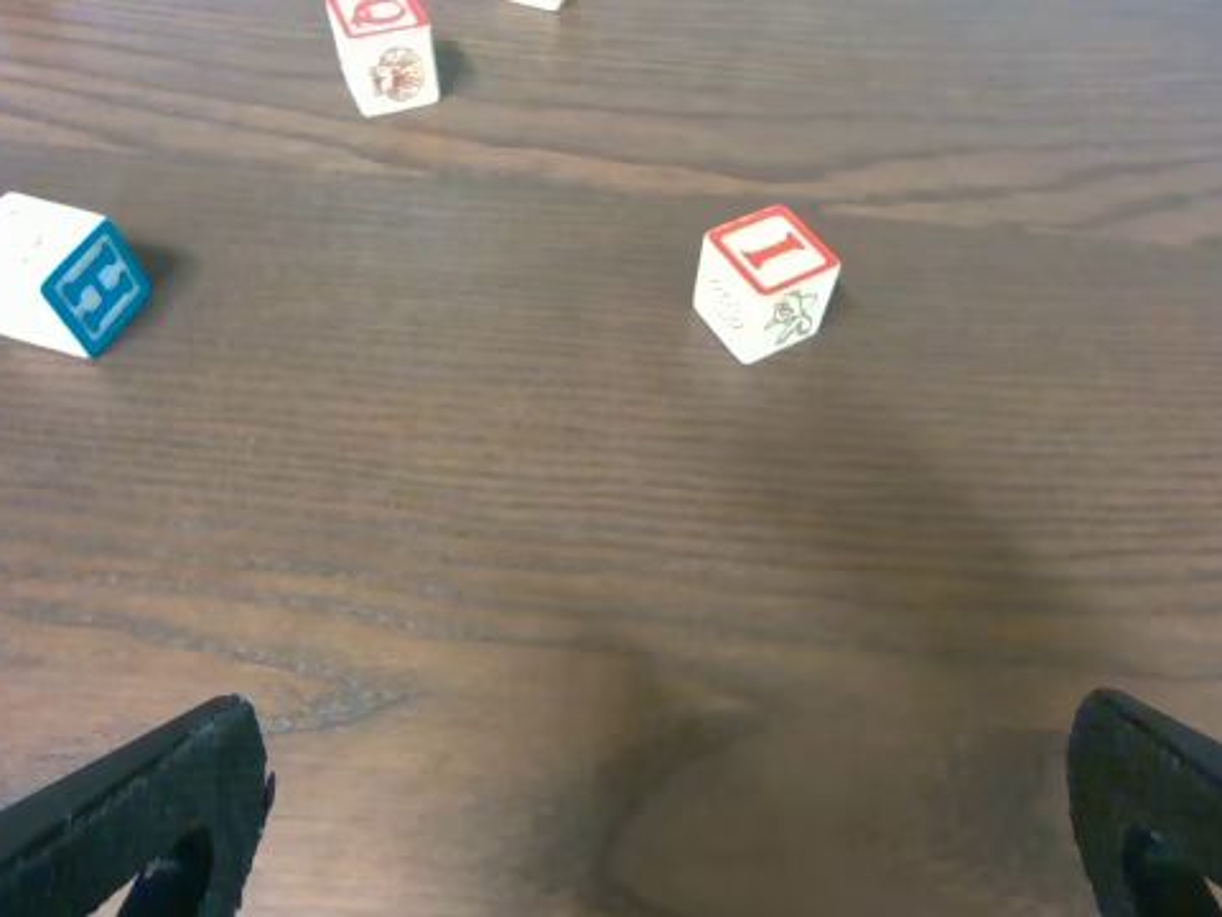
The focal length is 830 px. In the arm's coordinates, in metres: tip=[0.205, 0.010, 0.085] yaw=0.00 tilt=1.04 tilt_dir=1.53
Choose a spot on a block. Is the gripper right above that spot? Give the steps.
Block: at (42, 268)
Where the gripper would land: (622, 879)
Offset right in the image ≈ -0.156 m
Offset up in the image ≈ 0.135 m
Image right, in the arm's axes = (cos(yaw), sin(yaw)) = (cos(0.00), sin(0.00)) = (1.000, 0.000)
Image up, in the arm's axes = (-sin(yaw), cos(yaw)) = (0.000, 1.000)
Move = offset right × image right + offset up × image up = -0.156 × (1.000, 0.000) + 0.135 × (0.000, 1.000) = (-0.156, 0.135) m
New position = tip + move = (0.205, 0.010) + (-0.156, 0.135) = (0.049, 0.145) m
Distance to move = √((-0.156)² + 0.135²) = 0.206 m
Lined up (within 0.02 m)? 0.206 ≥ 0.02, so no
